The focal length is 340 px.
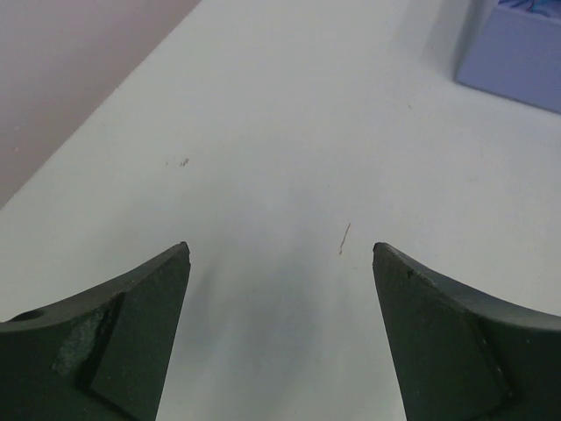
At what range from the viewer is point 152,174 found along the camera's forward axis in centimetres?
26.3

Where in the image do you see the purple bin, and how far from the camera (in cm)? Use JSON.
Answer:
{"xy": [517, 53], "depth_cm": 27.0}

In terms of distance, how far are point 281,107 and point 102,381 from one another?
0.842ft

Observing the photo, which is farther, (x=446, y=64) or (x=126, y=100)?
(x=446, y=64)

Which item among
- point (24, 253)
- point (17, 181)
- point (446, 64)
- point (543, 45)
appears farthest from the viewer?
point (446, 64)

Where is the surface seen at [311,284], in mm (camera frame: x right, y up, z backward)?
(18, -50, -220)

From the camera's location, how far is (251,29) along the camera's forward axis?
13.89 inches

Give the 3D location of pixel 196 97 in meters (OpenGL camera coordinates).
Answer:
(-0.078, 0.098, -0.304)

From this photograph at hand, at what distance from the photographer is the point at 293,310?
21.2 centimetres

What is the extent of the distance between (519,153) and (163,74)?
0.319 metres

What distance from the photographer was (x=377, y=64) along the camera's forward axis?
326 mm

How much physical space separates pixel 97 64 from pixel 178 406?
0.317 m

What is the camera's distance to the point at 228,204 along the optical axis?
25.0 cm

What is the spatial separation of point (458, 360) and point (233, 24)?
1.218 feet

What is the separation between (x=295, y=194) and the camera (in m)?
0.254

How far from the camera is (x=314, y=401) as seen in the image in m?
0.187

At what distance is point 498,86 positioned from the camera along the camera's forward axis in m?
0.297

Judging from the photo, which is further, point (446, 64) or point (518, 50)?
point (446, 64)
